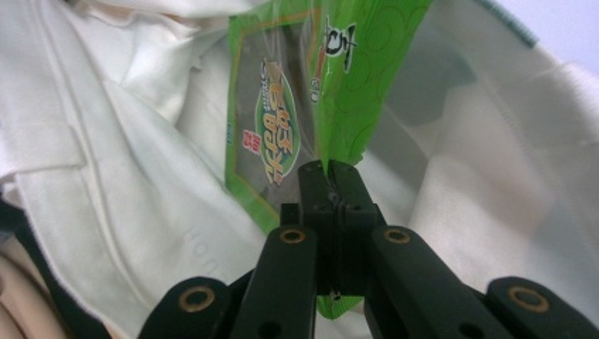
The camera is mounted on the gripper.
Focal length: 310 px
[INFO] the spot at (399, 129) rearward offset from the spot at (297, 127) (millimetres): 74
[INFO] nearer item, the spot at (79, 31) vs the spot at (497, 269): spot at (497, 269)
[INFO] farther target (the spot at (34, 122), the spot at (348, 140)): spot at (34, 122)
[INFO] the spot at (297, 127) ↔ the spot at (205, 34) distance (millimetres): 135
[INFO] distance camera to the spot at (205, 34) (millimetres): 219
[INFO] real distance the spot at (497, 269) to the spot at (399, 129) (millimetres): 104
[INFO] distance between the spot at (348, 140) and the spot at (79, 31) (millimetres): 205
